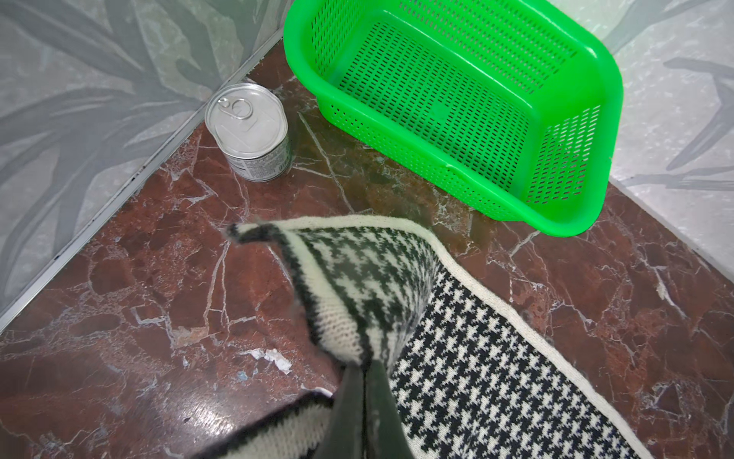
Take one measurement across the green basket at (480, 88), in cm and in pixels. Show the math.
Real span ≈ 37.7 cm
Edges: (284, 43), (615, 136)
Span in pixels = √((615 - 284)² + (136 - 43)²) = 344 px
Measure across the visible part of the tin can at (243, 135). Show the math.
Real span ≈ 6.9 cm
Edges: (221, 149), (284, 112)
Span in pixels = √((284 - 221)² + (149 - 112)²) = 73 px
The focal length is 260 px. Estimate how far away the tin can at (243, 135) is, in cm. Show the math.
Distance = focal length × real span / span in pixels = 260 × 6.9 / 73 = 24.6 cm
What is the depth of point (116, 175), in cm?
30.0
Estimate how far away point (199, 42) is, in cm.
29.6
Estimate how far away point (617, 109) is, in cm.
31.1
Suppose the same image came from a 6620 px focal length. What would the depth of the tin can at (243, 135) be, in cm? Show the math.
Distance = focal length × real span / span in pixels = 6620 × 6.9 / 73 = 625.7 cm
